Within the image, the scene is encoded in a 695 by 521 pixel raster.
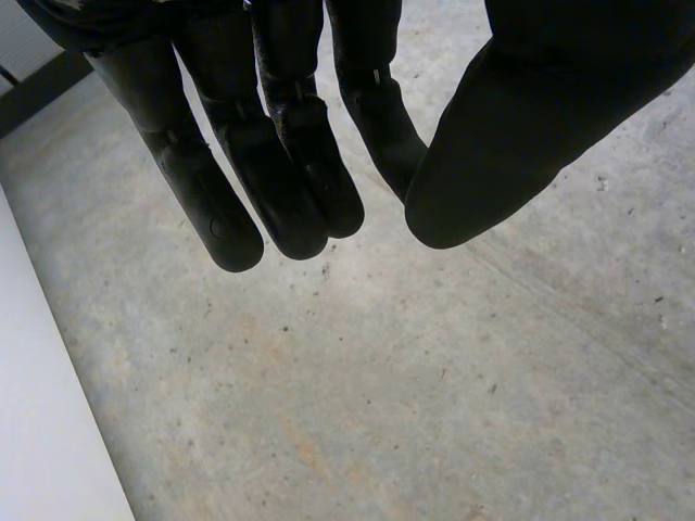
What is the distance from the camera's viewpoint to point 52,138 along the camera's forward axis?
104.1 cm

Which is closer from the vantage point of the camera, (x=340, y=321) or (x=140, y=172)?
(x=340, y=321)

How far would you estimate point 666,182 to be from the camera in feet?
1.831

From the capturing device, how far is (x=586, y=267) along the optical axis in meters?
0.534

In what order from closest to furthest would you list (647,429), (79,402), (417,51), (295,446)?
(647,429)
(295,446)
(79,402)
(417,51)

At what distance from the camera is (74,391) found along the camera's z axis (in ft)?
2.112

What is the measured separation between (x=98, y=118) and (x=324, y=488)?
1.002 metres

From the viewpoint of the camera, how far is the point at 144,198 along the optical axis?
839 millimetres

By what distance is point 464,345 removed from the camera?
529 mm

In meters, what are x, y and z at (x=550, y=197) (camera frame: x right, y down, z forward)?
(0.283, -0.094, 0.595)

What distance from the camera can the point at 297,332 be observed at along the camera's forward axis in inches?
23.77

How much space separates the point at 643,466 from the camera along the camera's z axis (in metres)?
0.423

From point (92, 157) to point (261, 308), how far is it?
62.6 centimetres

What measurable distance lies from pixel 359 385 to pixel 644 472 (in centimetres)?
30.9

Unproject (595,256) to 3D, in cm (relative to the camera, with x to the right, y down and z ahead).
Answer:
(31.3, -0.9, 53.7)

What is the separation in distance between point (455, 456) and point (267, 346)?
0.939ft

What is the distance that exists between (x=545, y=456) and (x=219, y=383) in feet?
1.377

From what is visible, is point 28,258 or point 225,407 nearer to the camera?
point 225,407

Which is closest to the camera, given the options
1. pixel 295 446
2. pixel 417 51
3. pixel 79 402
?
pixel 295 446

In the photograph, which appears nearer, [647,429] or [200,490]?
[647,429]

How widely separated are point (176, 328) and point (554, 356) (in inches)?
21.16

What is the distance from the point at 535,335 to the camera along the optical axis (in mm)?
512

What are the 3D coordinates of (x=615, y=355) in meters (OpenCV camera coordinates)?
(0.301, 0.103, 0.478)
